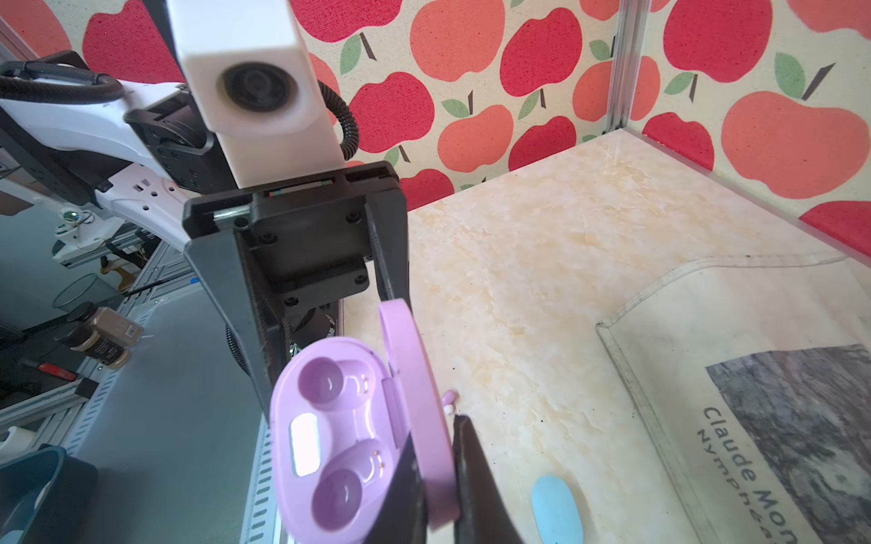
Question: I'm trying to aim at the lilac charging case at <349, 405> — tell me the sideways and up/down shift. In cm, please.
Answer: 3.0 to the left, then 0.4 up

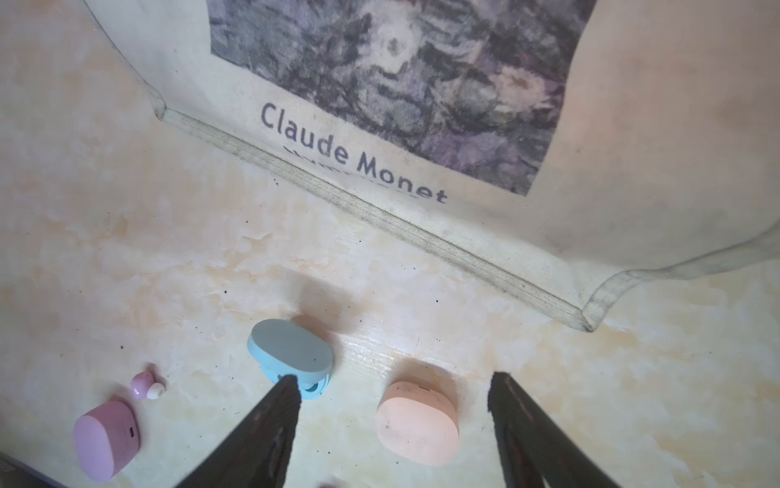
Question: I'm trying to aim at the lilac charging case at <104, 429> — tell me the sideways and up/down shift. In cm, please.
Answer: 25.5 to the left, then 16.2 down

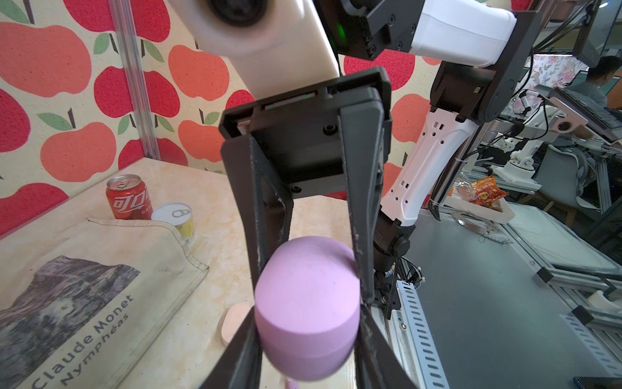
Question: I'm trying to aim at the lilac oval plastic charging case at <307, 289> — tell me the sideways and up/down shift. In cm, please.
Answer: 0.0 to the right, then 2.1 up

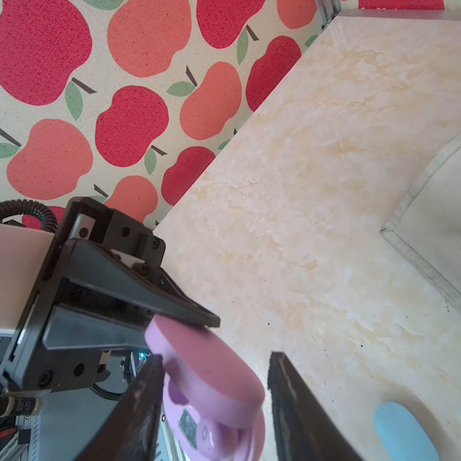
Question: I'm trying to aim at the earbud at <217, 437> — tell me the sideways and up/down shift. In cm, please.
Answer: 0.1 to the right, then 2.7 down

